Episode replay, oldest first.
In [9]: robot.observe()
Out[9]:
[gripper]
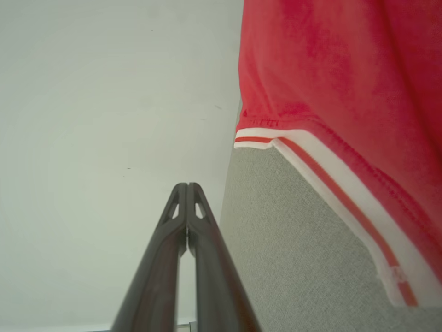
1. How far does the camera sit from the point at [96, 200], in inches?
Maybe 25.8 in.
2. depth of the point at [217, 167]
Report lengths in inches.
About 26.3 in from the camera.
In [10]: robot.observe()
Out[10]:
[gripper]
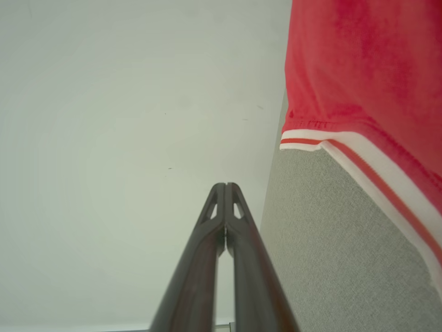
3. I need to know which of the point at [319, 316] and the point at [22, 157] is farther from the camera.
It would be the point at [22, 157].
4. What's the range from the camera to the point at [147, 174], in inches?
Looks like 25.9 in.
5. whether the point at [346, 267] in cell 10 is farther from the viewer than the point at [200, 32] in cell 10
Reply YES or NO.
NO
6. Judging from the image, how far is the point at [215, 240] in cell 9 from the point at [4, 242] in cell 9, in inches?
Close to 37.7 in.
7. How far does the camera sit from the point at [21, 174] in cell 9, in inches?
22.0 in, roughly.
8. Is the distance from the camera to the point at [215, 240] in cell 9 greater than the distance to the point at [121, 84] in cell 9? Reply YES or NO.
NO
